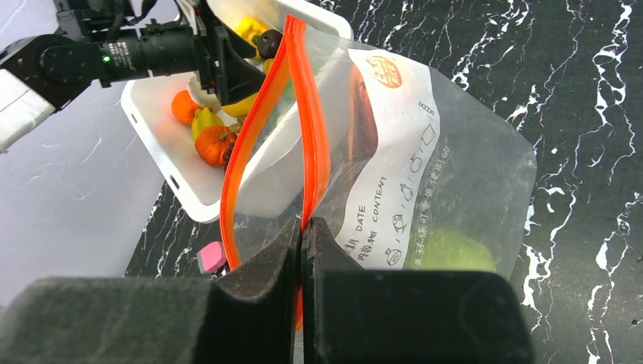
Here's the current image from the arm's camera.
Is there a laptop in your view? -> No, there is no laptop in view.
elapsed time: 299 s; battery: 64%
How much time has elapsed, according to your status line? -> 299 s
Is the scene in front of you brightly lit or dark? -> Brightly lit
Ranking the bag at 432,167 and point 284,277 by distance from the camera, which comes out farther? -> The bag at 432,167
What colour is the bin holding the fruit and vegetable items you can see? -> White
